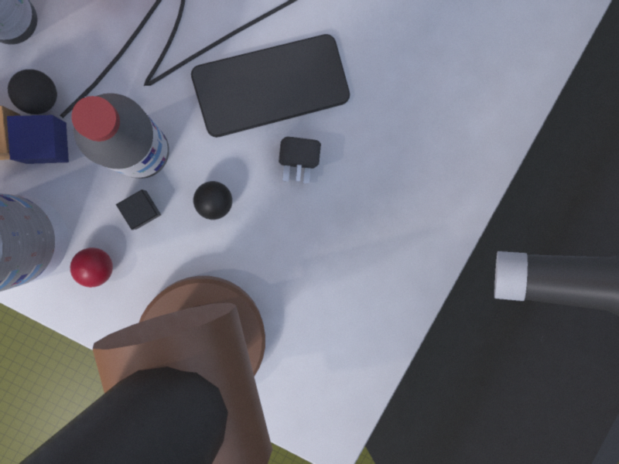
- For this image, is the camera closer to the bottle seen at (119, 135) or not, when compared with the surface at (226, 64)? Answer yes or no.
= yes
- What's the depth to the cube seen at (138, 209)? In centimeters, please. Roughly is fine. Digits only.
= 53
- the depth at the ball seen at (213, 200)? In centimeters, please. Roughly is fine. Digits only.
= 53
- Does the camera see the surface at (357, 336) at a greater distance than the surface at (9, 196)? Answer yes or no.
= yes
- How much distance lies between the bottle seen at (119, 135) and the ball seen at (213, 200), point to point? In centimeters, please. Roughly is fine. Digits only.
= 14
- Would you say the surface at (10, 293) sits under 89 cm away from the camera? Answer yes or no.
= yes
